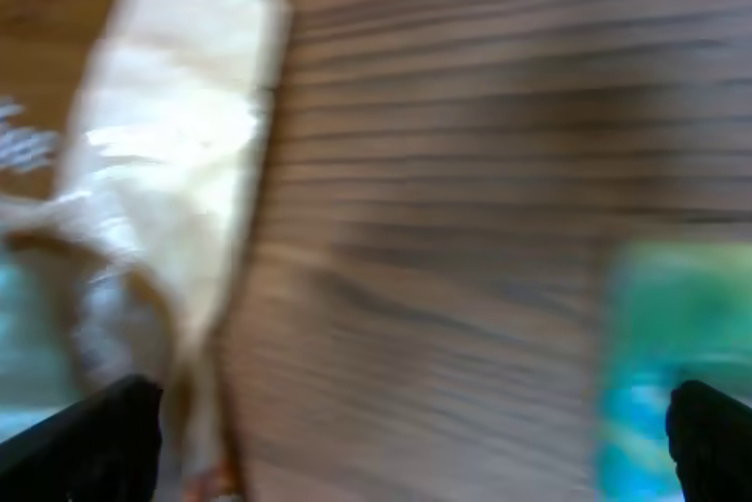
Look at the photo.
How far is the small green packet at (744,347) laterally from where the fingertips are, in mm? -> 61 mm right.
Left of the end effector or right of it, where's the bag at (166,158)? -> Left.
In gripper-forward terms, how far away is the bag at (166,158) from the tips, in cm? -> Around 5.4 cm.
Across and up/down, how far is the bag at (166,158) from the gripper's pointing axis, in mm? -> 68 mm left, 30 mm up.
